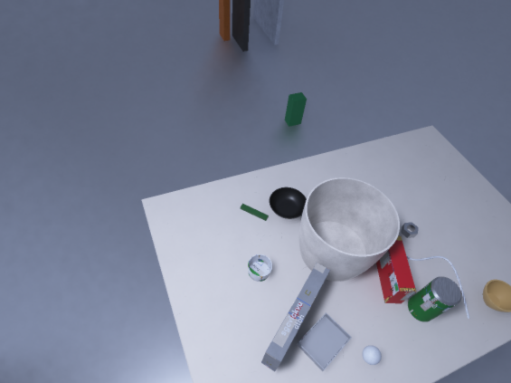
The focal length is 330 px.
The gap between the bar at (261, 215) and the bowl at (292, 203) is 1.7cm.
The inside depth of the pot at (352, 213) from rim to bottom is 16.2cm.
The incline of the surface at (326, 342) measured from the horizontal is 0°.
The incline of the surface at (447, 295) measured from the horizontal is 0°.
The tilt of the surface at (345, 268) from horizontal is 86°.
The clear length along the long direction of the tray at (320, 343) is 9.4cm.
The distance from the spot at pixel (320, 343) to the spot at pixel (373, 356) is 11.2cm.
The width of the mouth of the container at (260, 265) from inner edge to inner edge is 5.7cm.
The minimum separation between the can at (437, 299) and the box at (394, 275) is 1.4cm.
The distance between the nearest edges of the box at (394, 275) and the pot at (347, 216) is 0.8cm.
